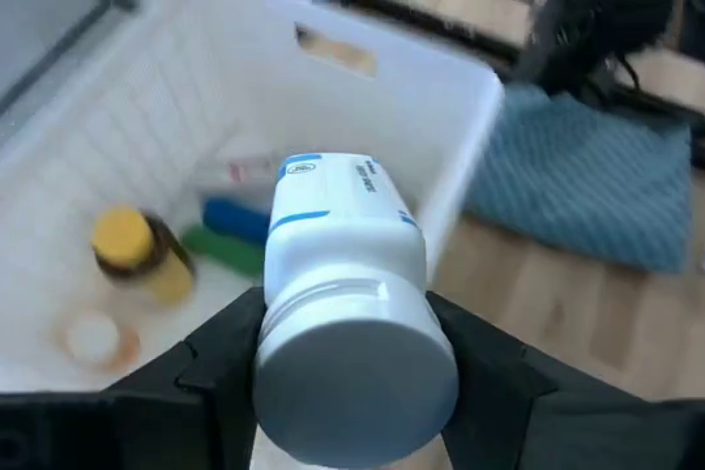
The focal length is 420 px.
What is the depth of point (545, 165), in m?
0.50
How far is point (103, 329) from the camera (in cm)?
40.3
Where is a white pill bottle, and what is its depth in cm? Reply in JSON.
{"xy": [340, 216], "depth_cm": 8.9}
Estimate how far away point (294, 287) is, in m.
0.08
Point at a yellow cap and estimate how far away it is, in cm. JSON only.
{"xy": [135, 255], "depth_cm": 36.6}
